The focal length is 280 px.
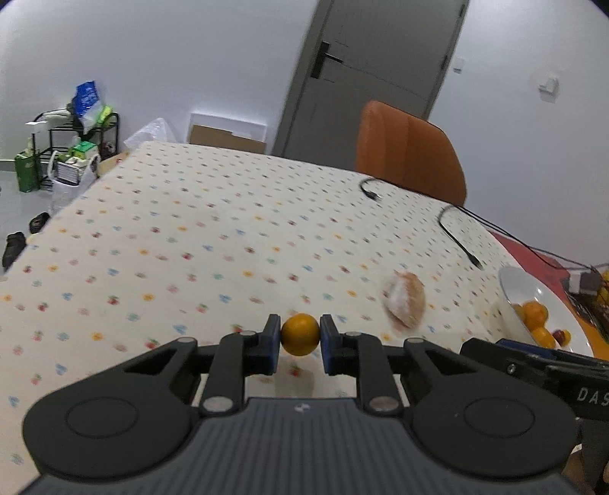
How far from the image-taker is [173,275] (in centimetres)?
19.8

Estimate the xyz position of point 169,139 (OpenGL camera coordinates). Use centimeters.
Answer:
(-71.6, 62.2, -132.8)

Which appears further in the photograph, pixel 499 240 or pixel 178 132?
pixel 178 132

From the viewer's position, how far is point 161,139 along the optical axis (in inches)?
50.35

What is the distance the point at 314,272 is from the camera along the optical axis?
0.25 m

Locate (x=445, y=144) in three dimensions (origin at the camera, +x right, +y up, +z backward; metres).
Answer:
(0.434, 0.329, -0.727)

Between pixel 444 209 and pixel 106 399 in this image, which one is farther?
pixel 444 209

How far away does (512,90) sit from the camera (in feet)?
2.90

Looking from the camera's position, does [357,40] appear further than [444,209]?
Yes

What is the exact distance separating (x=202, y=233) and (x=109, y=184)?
5.80 inches

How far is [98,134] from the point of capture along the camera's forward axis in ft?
4.06

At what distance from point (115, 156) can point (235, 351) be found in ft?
5.61

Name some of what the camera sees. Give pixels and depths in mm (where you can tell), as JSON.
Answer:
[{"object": "flowered tablecloth", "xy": [213, 244], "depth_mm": 241}, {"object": "orange chair", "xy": [409, 150], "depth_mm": 701}, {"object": "small orange", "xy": [300, 333], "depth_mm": 127}, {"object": "white bowl", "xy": [512, 284], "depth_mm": 305}, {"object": "pale brown oblong fruit", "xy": [405, 303], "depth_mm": 221}, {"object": "rack", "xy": [34, 150]}]

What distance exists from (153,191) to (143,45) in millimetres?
1559

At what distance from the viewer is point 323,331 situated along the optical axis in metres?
0.12

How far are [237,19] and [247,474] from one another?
1.73m

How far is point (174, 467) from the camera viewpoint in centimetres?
3.7

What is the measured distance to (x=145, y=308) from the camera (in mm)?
166
